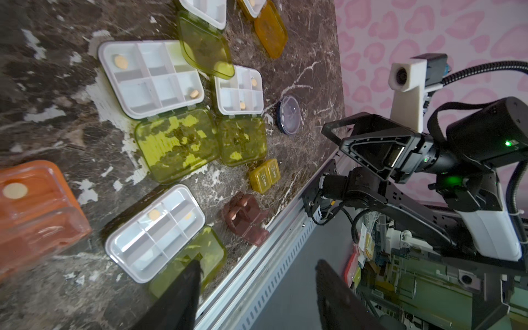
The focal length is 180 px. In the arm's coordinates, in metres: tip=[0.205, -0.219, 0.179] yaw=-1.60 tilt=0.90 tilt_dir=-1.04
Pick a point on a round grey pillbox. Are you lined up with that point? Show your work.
Round grey pillbox: pixel (288, 114)
Where the gripper would land if lowered vertically: (154, 210)
Gap right in the image ≈ 0.247 m
Gap up in the image ≈ 0.132 m
Image right, in the arm's axes = (cos(yaw), sin(yaw)) = (cos(-1.60), sin(-1.60)) = (-0.029, -1.000)
Image up, in the arm's axes = (-sin(yaw), cos(yaw)) = (1.000, -0.029)
Move = gap right × image right + gap up × image up = 0.247 × (-0.029, -1.000) + 0.132 × (1.000, -0.029) = (0.125, -0.251) m
Goal = tip + move = (0.205, -0.219) + (0.125, -0.251) = (0.330, -0.470) m
Length of the move = √(0.125² + (-0.251)²) = 0.280 m
Lined up (within 0.02 m)? 0.280 ≥ 0.02, so no
